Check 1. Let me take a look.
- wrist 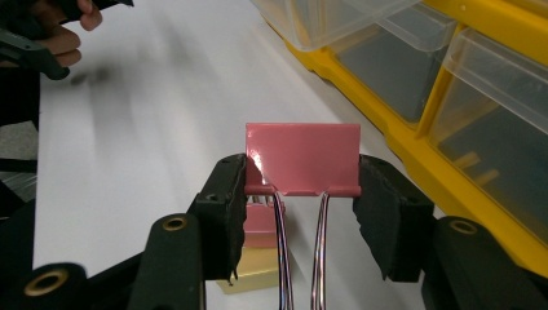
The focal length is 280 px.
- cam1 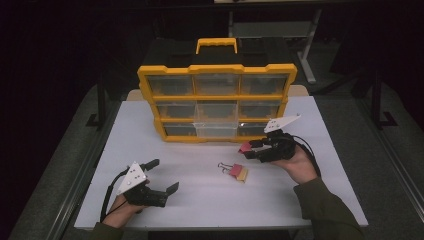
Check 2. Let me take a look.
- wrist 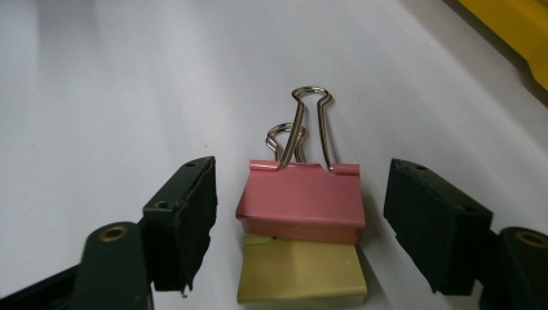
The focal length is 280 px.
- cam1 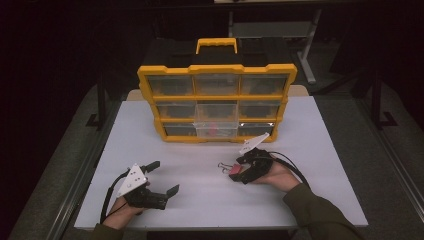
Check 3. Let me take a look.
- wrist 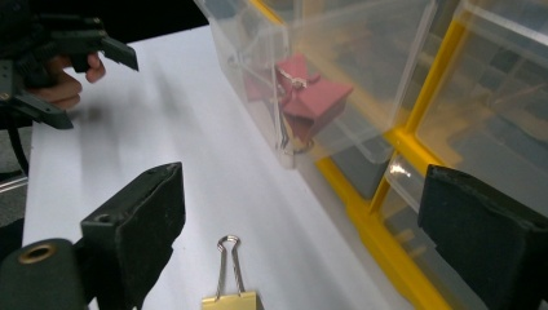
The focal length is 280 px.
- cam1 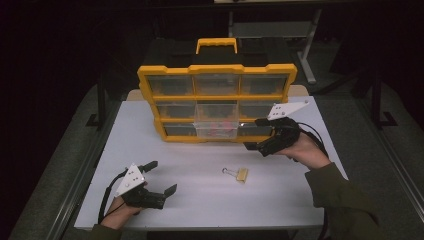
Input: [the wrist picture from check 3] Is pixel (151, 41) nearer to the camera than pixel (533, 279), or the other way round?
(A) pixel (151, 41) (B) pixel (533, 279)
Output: (B) pixel (533, 279)
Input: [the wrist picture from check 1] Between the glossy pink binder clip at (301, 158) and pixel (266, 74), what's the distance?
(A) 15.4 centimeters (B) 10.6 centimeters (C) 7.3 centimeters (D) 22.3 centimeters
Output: (D) 22.3 centimeters
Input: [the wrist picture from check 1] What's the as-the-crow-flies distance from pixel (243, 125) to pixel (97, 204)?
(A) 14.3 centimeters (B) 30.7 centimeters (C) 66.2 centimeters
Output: (A) 14.3 centimeters
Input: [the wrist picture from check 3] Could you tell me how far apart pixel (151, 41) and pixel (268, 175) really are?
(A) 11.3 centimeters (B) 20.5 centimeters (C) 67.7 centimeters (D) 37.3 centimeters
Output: (D) 37.3 centimeters
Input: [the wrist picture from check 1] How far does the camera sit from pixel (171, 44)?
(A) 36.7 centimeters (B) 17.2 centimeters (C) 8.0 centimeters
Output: (A) 36.7 centimeters
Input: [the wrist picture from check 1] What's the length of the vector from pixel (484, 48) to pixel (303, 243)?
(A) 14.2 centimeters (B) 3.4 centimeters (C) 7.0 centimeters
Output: (A) 14.2 centimeters
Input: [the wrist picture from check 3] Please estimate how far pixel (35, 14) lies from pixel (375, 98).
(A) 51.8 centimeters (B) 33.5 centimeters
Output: (B) 33.5 centimeters
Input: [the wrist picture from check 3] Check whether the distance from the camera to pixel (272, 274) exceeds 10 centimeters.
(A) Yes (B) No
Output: (A) Yes
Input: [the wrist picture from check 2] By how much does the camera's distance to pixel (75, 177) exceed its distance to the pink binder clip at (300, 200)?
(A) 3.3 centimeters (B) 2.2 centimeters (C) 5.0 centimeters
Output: (C) 5.0 centimeters
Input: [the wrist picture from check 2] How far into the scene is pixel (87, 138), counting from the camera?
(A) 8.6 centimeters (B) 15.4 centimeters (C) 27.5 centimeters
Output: (B) 15.4 centimeters
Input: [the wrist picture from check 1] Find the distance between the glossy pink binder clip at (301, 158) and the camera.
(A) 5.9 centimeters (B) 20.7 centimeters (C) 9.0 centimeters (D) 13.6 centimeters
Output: (C) 9.0 centimeters
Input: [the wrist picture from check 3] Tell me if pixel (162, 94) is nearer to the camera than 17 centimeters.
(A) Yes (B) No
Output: (B) No
